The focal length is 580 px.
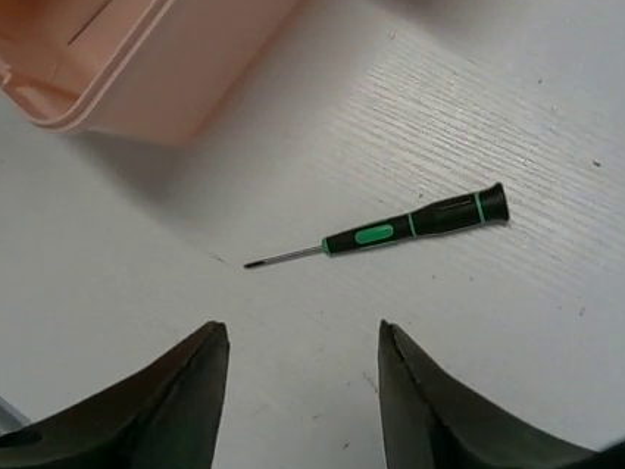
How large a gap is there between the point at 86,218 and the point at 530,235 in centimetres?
26.6

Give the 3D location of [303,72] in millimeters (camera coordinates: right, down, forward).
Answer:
(-5, -92, 335)

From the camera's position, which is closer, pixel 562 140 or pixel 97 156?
pixel 562 140

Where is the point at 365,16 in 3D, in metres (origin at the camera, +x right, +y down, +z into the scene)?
(0.030, -0.121, 0.327)

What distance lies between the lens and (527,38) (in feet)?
0.99

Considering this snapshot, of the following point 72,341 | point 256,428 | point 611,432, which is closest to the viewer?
point 611,432

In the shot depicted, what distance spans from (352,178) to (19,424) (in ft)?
0.88

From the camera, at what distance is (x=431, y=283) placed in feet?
0.99

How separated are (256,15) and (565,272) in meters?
0.20

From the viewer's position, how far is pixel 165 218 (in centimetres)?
35.2

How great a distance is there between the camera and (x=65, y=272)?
0.37m

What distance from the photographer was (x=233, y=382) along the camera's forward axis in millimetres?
330

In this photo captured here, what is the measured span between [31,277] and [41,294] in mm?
14

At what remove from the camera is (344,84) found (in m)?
0.33

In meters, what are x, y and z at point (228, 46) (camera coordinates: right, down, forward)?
(-0.043, -0.096, 0.303)

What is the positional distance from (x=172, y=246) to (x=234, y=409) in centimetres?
10.4

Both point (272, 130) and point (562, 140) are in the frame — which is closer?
point (562, 140)

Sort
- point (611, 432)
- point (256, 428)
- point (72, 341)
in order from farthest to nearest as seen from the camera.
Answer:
point (72, 341)
point (256, 428)
point (611, 432)

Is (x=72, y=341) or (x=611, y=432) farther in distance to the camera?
(x=72, y=341)

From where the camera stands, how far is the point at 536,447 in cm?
7.0

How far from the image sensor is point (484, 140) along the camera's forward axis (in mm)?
303

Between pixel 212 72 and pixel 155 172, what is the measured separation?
8.0cm

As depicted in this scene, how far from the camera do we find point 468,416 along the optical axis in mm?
84
